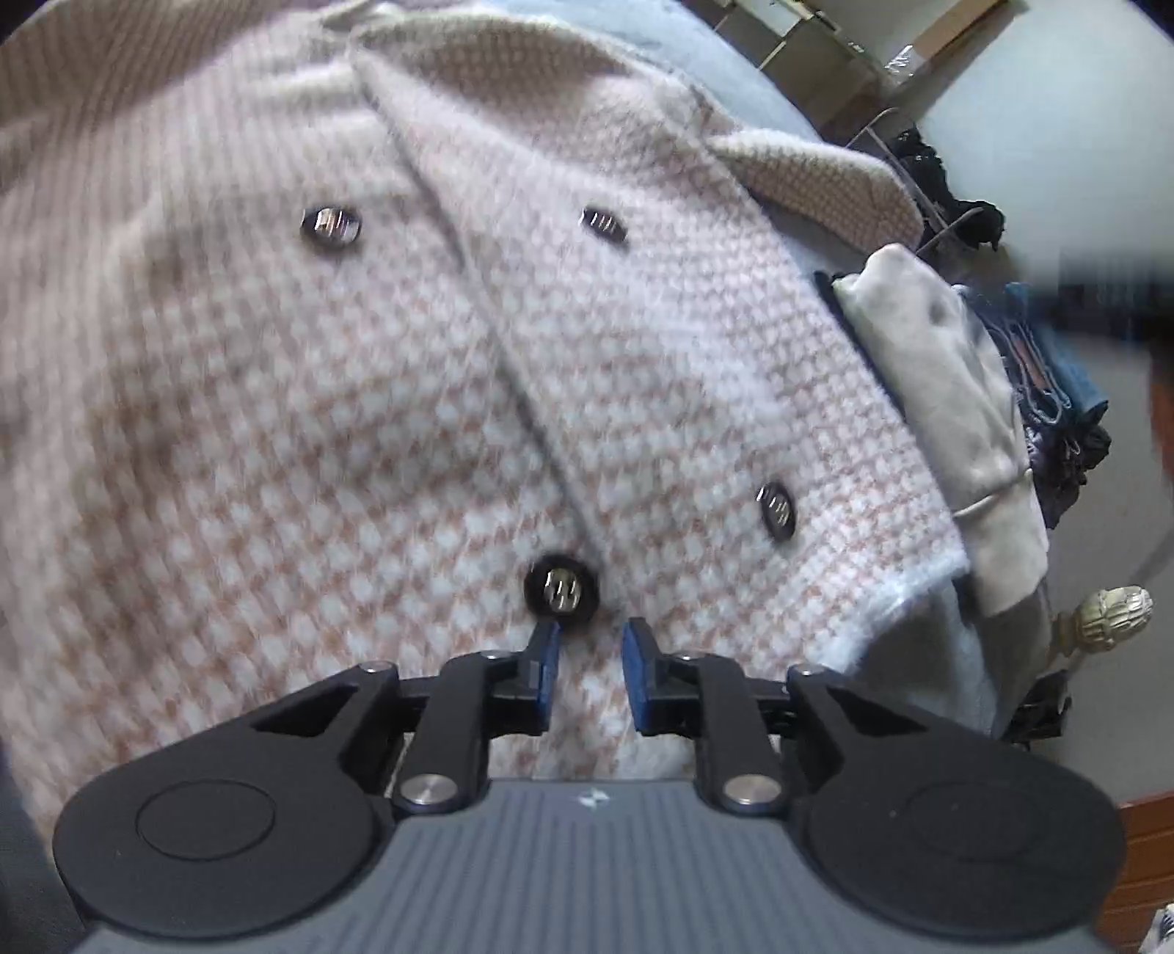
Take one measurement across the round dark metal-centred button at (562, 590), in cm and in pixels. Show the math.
True size ≈ 2.9 cm
Edges: (526, 575), (598, 605)
Apparent size = √((598 - 526)² + (605 - 575)²) = 78 px
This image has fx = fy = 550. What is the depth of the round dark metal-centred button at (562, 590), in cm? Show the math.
Depth = focal length · true size / apparent size = 550 · 2.9 / 78 = 20.4 cm
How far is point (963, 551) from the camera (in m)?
0.273
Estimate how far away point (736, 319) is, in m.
0.300
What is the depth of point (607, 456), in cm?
22.1
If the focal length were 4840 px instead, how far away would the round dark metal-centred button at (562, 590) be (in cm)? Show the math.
Depth = focal length · true size / apparent size = 4840 · 2.9 / 78 = 179.9 cm
